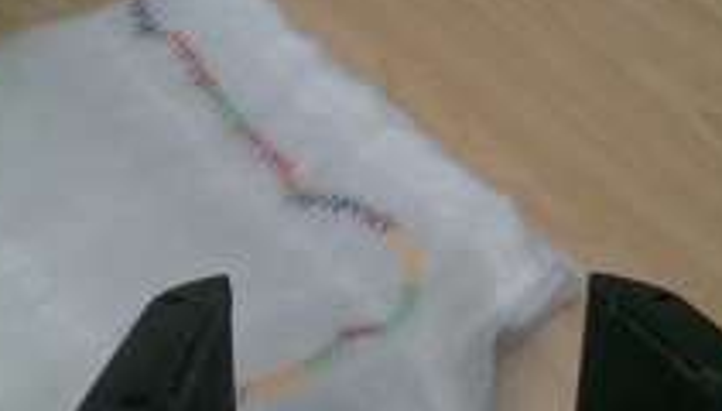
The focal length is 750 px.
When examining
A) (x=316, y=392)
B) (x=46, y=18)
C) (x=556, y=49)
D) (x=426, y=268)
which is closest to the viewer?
(x=316, y=392)

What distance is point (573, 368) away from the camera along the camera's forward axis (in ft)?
0.546

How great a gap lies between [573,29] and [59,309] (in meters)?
0.167

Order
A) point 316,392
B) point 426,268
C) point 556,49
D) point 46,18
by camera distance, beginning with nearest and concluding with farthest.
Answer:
point 316,392 → point 426,268 → point 46,18 → point 556,49

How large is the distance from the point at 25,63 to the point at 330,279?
96 mm

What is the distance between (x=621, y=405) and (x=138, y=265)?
4.38 inches

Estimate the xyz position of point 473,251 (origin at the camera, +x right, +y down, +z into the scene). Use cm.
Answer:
(2.6, 1.1, 17.5)

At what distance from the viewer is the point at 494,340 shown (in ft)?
0.531

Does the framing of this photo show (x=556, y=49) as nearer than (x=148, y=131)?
No

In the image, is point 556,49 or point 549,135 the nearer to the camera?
point 549,135

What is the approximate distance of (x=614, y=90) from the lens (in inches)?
8.66

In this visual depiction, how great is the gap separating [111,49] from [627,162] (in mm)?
141

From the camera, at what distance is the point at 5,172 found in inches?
6.79

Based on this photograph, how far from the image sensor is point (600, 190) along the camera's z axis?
198mm

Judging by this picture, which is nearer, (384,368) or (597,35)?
(384,368)

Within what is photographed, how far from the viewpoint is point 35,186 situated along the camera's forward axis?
0.564 ft

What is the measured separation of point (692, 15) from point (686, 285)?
0.103 metres

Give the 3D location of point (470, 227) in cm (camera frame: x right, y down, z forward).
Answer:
(2.6, 0.6, 17.7)

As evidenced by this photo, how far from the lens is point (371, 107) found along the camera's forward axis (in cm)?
19.3

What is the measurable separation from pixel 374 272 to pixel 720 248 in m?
0.092

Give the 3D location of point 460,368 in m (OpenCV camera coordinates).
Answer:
(0.021, 0.035, 0.156)

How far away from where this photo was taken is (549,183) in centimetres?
19.6

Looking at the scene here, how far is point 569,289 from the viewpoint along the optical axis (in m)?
0.176
